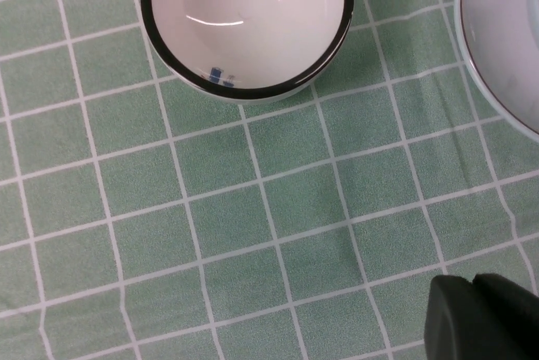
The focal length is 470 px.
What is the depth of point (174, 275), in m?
0.285
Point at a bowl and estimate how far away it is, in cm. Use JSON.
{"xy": [247, 49], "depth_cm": 27.6}
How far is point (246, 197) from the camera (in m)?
0.291
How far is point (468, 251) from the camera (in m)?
0.290
